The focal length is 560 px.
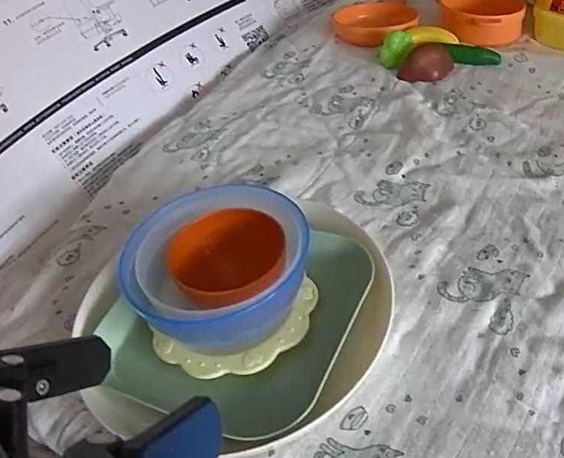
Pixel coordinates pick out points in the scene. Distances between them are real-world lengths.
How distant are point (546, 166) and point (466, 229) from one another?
0.283ft

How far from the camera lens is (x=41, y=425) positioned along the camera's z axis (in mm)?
290

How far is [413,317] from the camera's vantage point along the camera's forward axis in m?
0.30

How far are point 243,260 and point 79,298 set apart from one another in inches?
5.30

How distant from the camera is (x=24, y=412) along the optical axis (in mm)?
136

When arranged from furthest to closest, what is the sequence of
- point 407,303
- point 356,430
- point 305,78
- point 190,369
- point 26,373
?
point 305,78 > point 407,303 > point 190,369 > point 356,430 > point 26,373

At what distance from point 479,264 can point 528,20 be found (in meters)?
0.38

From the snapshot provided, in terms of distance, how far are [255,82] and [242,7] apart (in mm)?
166

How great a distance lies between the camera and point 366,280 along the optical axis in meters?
0.30

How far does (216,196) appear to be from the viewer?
12.93 inches

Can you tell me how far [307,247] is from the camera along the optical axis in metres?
0.28

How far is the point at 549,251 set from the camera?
313 millimetres

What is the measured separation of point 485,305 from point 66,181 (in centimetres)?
37.8

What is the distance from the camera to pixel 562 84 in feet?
1.49

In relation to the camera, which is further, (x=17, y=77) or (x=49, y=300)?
(x=17, y=77)

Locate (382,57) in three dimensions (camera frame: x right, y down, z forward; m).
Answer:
(0.090, -0.162, 0.506)

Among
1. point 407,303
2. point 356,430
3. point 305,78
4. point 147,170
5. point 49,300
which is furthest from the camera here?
point 305,78

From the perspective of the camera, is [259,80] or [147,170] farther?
[259,80]

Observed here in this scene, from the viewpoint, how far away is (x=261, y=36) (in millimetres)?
657

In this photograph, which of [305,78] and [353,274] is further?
[305,78]

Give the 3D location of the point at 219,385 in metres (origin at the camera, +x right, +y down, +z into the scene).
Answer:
(-0.033, 0.078, 0.278)

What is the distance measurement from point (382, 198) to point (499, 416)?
0.581 ft

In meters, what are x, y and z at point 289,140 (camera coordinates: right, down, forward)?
(0.005, -0.071, 0.452)
